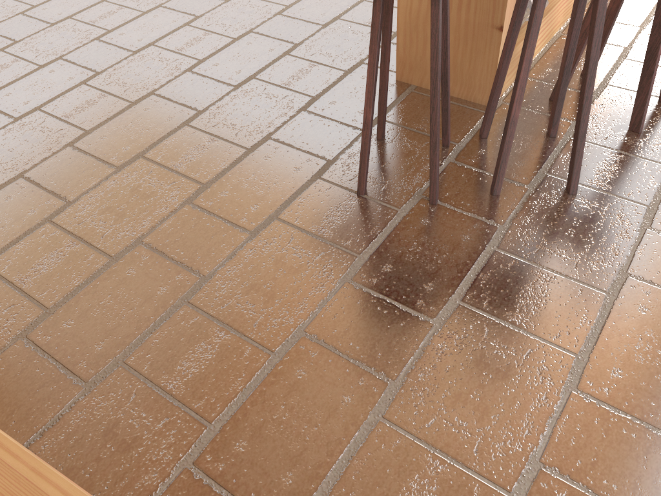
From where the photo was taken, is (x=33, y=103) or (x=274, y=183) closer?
(x=274, y=183)

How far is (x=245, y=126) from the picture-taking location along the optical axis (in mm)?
2816

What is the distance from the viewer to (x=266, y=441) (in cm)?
167

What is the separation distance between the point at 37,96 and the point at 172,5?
1.22 m

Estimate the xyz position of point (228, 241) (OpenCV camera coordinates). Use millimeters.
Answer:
(-404, -24, 2263)

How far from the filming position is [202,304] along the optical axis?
2.05 meters

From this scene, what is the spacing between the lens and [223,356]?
1887 mm

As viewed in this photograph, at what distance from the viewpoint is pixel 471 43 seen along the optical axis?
2.65 metres

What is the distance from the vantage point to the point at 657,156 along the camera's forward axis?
8.06ft

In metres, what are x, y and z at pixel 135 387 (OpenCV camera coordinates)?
(-0.62, 0.45, 1.83)

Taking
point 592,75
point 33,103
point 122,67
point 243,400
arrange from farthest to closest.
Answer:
point 122,67 > point 33,103 > point 592,75 > point 243,400

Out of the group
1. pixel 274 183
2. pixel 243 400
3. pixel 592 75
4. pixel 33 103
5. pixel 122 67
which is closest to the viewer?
pixel 243 400

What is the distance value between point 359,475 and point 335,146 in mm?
1537

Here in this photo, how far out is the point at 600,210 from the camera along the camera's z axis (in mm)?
2251

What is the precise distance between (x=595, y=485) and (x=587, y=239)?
3.11 ft

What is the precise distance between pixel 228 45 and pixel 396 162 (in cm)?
152

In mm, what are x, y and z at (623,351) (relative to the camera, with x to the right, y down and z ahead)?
(923, 327, 1805)

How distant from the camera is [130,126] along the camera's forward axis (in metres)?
2.88

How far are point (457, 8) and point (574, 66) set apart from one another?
23.8 inches

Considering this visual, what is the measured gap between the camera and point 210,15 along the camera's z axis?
3738mm

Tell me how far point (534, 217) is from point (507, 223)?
0.12 meters

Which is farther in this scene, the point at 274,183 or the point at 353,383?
the point at 274,183

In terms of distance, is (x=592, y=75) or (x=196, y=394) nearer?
(x=196, y=394)
